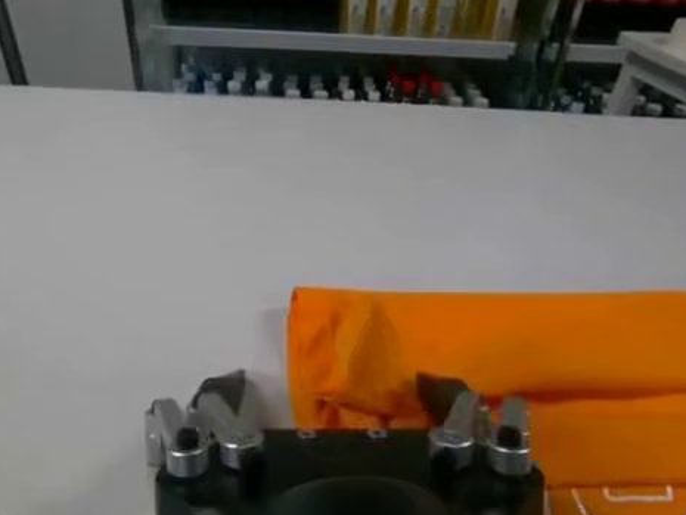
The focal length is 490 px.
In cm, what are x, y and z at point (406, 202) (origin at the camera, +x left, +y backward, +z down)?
(-5.0, -39.1, -4.3)

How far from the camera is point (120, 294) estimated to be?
0.900ft

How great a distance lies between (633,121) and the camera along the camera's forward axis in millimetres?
596

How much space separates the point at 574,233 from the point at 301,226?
0.205 meters

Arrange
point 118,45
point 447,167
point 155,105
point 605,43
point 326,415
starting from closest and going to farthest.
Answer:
point 326,415 → point 447,167 → point 155,105 → point 605,43 → point 118,45

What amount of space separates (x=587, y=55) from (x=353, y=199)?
1.149 meters

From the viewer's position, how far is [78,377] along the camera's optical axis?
0.225m

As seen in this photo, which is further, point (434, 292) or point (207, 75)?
point (207, 75)

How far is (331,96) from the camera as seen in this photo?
1304mm

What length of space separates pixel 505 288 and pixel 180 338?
0.200m

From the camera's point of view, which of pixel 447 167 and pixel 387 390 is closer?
pixel 387 390

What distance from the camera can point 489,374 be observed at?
0.827 ft

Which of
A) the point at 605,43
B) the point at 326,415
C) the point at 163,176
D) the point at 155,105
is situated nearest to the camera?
the point at 326,415

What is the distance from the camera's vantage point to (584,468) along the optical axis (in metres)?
0.216

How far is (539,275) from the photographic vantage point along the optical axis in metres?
0.329

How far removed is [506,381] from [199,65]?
1389 mm

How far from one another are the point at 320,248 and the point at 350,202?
0.220ft

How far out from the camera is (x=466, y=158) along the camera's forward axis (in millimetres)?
469

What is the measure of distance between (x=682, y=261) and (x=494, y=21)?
103.8cm

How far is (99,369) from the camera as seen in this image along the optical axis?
0.230 m

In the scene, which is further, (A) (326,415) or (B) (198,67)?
(B) (198,67)

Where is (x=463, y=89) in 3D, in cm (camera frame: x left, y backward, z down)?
(-33.8, -139.8, -47.3)

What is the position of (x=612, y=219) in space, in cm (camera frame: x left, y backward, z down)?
(-21.3, -39.8, -3.0)
